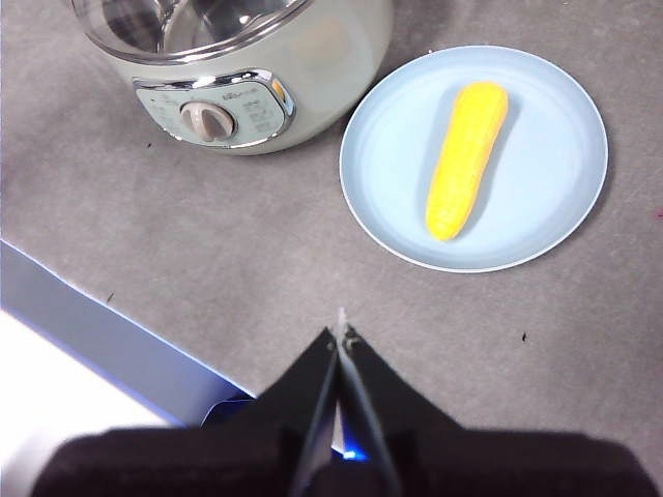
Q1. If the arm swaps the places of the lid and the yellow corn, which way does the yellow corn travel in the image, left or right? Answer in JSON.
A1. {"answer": "left"}

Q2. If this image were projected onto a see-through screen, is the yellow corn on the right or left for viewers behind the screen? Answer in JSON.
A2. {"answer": "left"}

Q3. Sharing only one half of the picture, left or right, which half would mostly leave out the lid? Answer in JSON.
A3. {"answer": "right"}

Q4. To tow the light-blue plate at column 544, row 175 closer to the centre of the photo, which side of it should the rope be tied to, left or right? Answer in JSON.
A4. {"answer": "left"}

